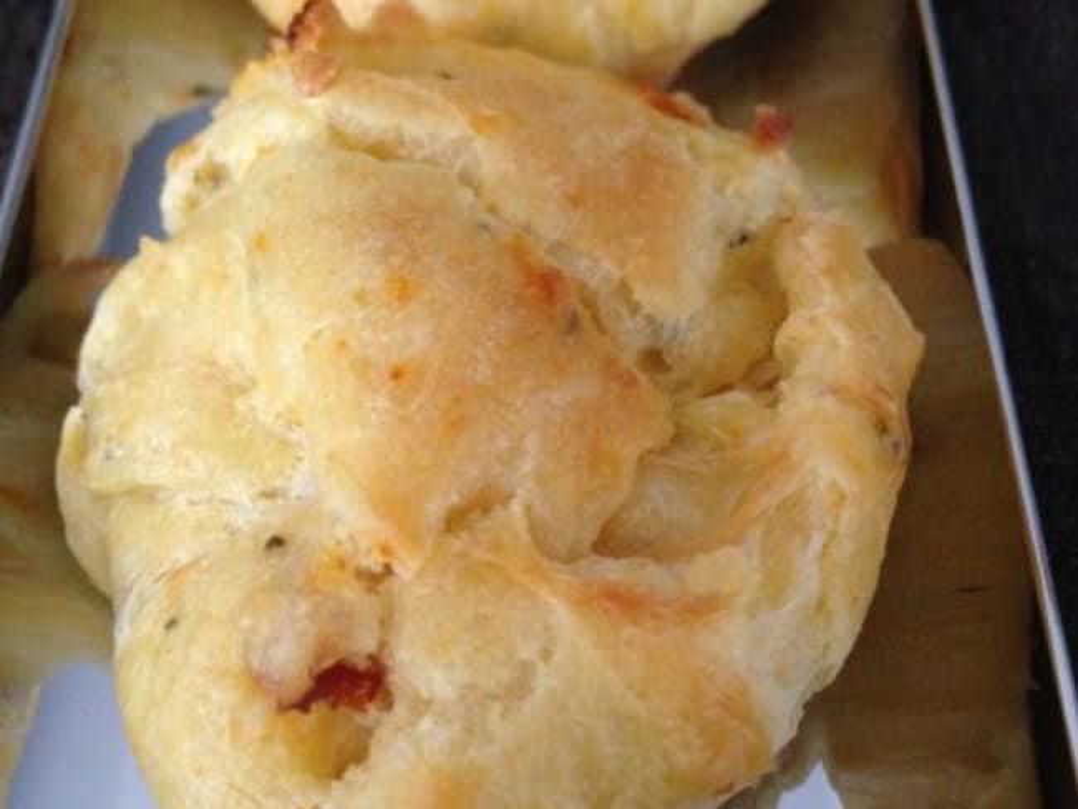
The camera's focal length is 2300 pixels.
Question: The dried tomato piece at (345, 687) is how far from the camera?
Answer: From the lens, the dried tomato piece at (345, 687) is about 27.5 centimetres away.

